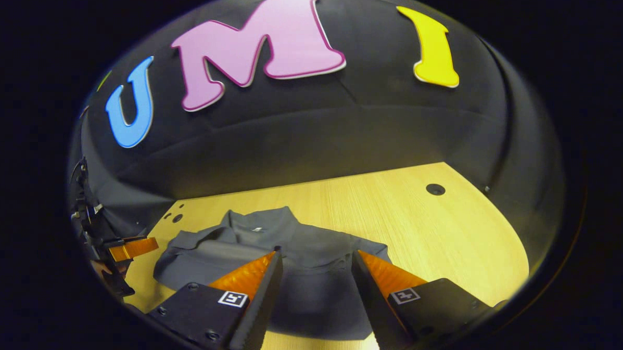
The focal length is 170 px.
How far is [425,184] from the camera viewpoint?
1.144 ft

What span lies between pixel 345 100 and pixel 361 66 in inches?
3.61

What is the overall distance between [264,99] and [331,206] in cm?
29.9

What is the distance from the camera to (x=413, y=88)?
0.893 feet

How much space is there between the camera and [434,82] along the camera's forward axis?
0.249m

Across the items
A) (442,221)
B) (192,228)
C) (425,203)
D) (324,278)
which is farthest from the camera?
(192,228)

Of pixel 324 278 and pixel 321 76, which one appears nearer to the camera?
pixel 324 278

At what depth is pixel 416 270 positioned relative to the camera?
174 millimetres

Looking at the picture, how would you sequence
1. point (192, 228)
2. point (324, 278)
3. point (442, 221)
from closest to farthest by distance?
point (324, 278), point (442, 221), point (192, 228)

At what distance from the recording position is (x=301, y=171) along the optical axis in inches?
17.43

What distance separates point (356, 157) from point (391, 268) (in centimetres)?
34.7

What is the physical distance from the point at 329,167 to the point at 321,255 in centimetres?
25.7

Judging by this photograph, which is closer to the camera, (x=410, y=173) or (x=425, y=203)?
(x=425, y=203)

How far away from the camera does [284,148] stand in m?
0.384

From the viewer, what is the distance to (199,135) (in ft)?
1.086

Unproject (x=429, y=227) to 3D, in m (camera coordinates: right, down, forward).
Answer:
(0.216, 0.106, 0.237)

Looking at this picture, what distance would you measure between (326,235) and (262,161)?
25.6cm

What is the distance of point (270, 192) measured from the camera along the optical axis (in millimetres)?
468

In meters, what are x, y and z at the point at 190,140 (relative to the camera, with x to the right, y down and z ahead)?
(-0.306, -0.105, 0.336)

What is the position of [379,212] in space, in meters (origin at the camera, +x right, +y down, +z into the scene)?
(0.141, 0.087, 0.319)

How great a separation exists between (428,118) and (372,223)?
1.067ft

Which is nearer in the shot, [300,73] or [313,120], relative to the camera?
[300,73]

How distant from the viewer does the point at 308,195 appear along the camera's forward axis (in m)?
0.427
